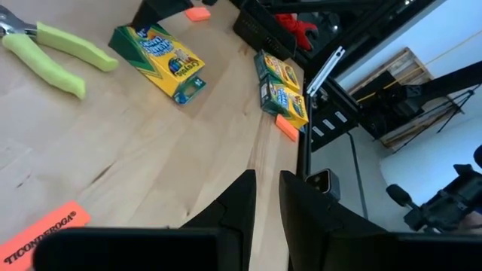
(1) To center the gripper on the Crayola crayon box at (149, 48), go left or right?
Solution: left
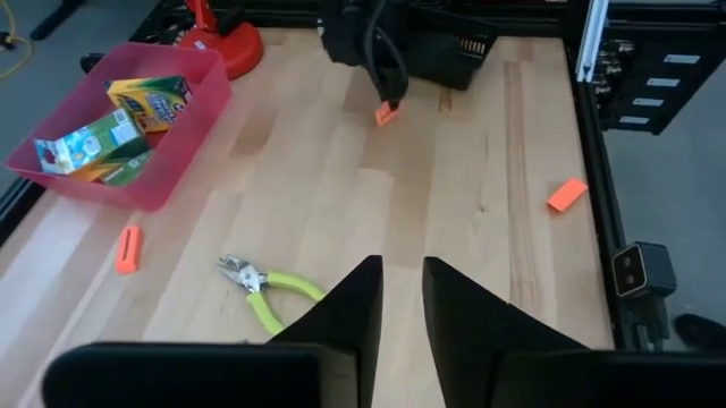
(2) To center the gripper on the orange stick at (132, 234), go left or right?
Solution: left
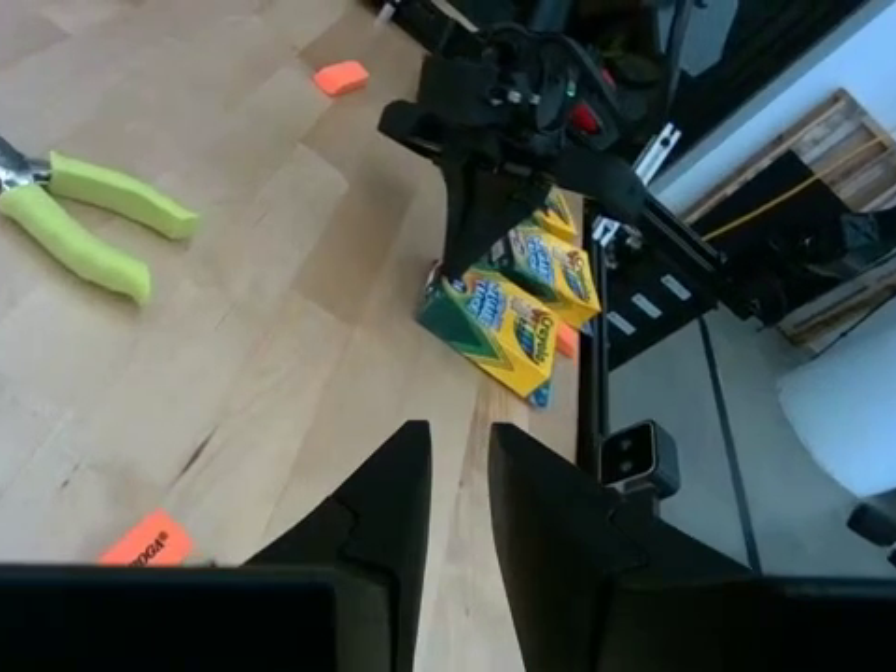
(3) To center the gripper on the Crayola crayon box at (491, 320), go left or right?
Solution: right
